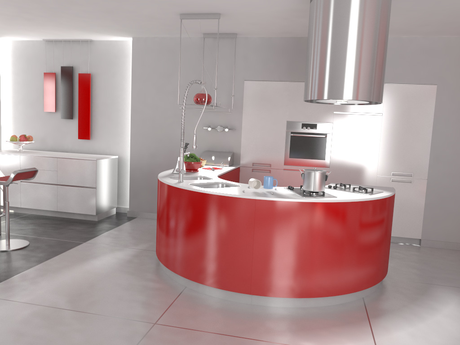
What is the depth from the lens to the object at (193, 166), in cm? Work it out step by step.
Edges: (184, 165), (201, 166)
Real span across the view ≈ 18.5 cm
Apparent span = sqrt((201 - 184)^2 + (166 - 165)^2) = 17 px
Focal length ≈ 400 px
Distance = focal length * real span / apparent span = 400 * 18.5 / 17 = 435.3 cm
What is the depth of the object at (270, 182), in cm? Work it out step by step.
Edges: (263, 182), (277, 182)
Real span across the view ≈ 11.9 cm
Apparent span = 277 - 263 = 14 px
Distance = focal length * real span / apparent span = 400 * 11.9 / 14 = 340.0 cm
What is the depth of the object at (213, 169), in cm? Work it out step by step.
Edges: (202, 169), (222, 168)
Real span across the view ≈ 24.6 cm
Apparent span = sqrt((222 - 202)^2 + (169 - 168)^2) = 20 px
Distance = focal length * real span / apparent span = 400 * 24.6 / 20 = 492.0 cm
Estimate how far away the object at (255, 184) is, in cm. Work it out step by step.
Edges: (248, 183), (261, 183)
Real span across the view ≈ 10.8 cm
Apparent span = 261 - 248 = 13 px
Distance = focal length * real span / apparent span = 400 * 10.8 / 13 = 332.3 cm
